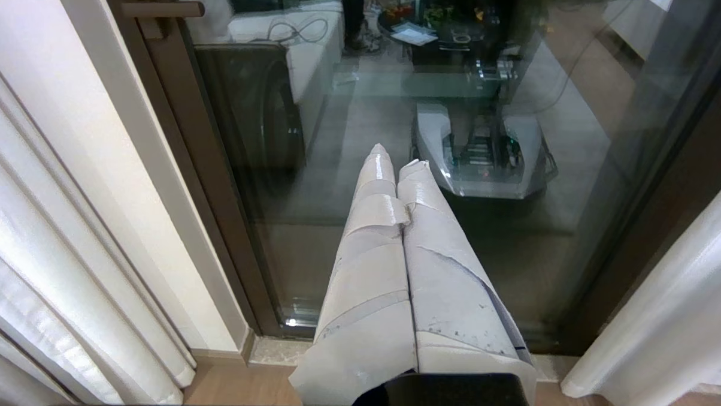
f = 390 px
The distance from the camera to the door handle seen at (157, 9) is 47 centimetres.
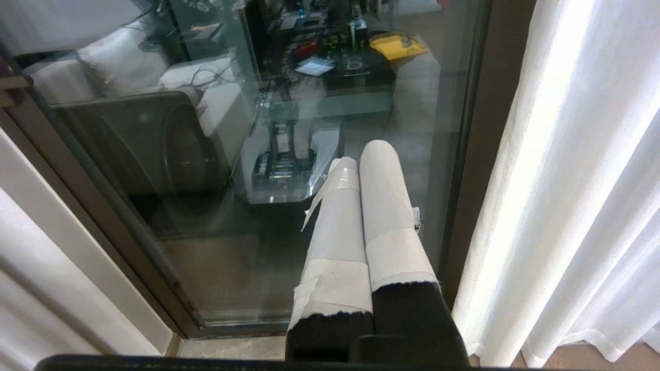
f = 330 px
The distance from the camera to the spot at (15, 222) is 77 centimetres.
